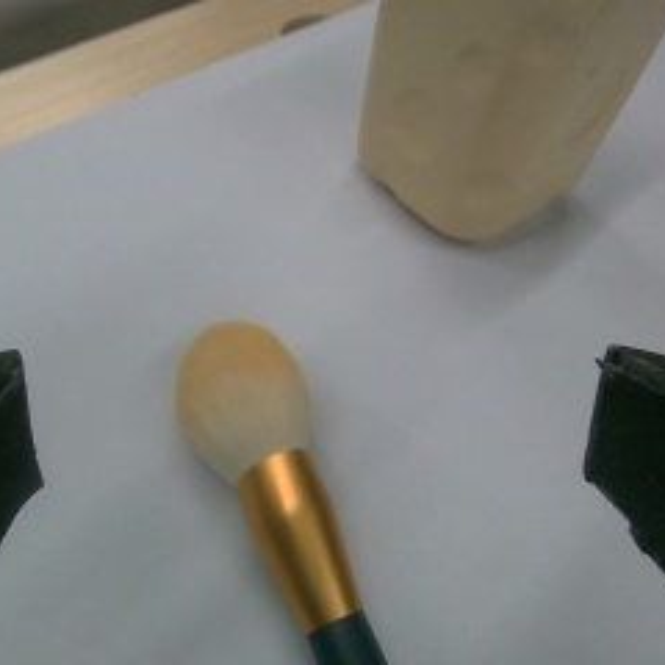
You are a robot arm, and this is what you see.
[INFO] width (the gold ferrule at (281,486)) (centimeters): 2.2
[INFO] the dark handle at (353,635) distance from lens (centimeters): 15.3
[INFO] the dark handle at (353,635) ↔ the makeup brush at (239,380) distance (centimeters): 7.4
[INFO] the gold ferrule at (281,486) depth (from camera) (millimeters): 168
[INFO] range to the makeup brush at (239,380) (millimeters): 177
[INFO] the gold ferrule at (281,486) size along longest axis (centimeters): 4.4
